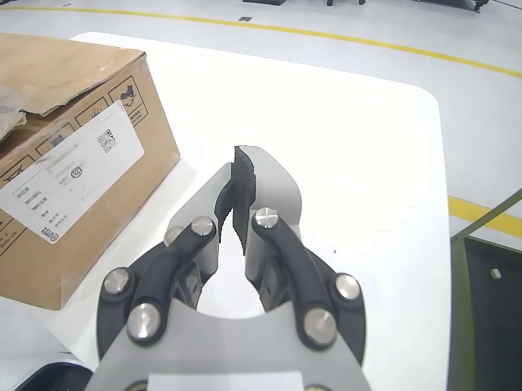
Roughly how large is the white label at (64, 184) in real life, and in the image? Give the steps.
Real size ~ 12.1 cm
Edge pixels: (20, 222), (133, 128)
Size in pixels = sqrt((133 - 20)**2 + (222 - 128)**2) = 147 px
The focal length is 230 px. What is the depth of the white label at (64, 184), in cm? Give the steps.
Depth = focal length * real size / size in pixels = 230 * 12.1 / 147 = 18.9 cm
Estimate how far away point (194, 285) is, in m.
0.082
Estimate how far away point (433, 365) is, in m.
0.184
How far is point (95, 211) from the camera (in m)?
0.228
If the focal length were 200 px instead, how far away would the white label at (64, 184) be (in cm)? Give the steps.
Depth = focal length * real size / size in pixels = 200 * 12.1 / 147 = 16.5 cm
